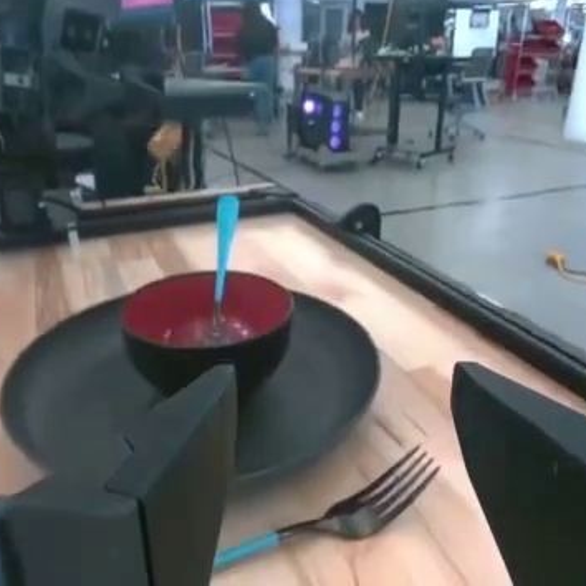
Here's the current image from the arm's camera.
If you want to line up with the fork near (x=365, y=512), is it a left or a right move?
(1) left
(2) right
(2) right

